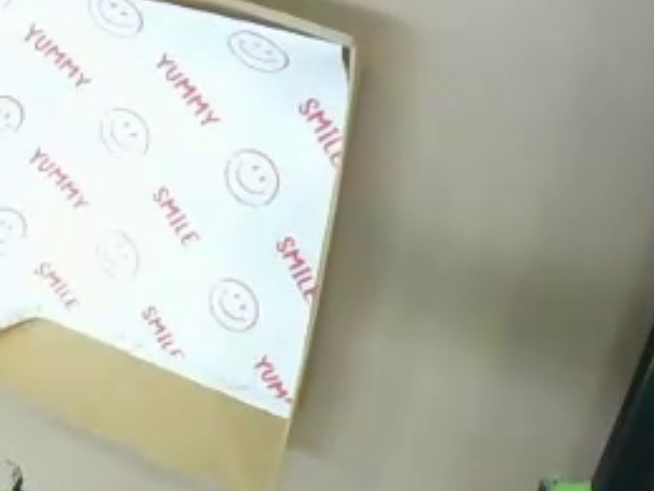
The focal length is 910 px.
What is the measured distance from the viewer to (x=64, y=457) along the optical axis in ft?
1.113

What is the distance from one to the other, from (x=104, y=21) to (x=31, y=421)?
0.558ft

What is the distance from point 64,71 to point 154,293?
0.255ft

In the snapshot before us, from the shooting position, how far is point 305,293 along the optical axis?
270mm

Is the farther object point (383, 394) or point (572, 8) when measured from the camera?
point (383, 394)

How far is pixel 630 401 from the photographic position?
216 millimetres

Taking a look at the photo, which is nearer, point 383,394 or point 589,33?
point 589,33

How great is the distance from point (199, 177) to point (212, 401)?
75 millimetres

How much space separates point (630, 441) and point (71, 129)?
0.186 meters

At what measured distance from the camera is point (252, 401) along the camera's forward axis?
290mm

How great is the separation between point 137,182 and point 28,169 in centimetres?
3.8

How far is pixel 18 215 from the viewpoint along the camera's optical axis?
0.957 ft

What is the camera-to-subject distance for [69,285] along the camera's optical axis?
0.308 m

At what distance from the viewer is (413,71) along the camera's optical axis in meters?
0.242

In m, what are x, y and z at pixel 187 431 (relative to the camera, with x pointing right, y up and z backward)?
(-0.045, -0.060, -0.287)

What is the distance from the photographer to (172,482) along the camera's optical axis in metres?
0.320

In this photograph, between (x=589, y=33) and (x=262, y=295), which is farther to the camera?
(x=262, y=295)

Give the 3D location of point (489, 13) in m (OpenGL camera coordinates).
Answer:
(0.042, 0.060, -0.229)

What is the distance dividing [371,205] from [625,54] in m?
0.083

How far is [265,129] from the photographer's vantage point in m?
0.253

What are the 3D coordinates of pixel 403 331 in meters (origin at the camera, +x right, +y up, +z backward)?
(0.023, -0.025, -0.266)
